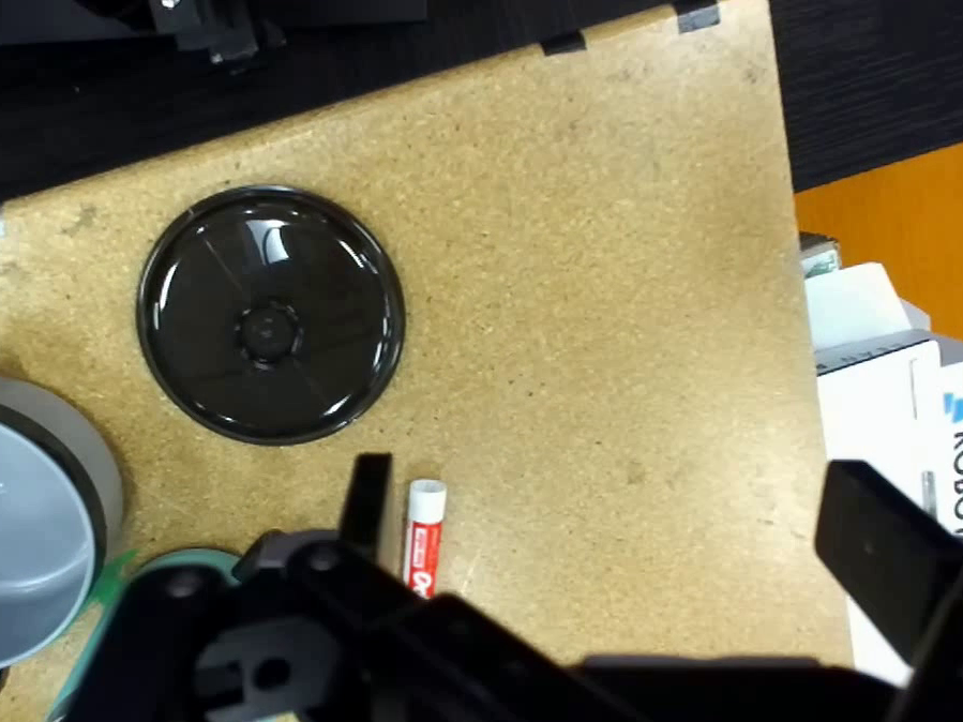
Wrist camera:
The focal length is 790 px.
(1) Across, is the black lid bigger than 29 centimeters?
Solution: No.
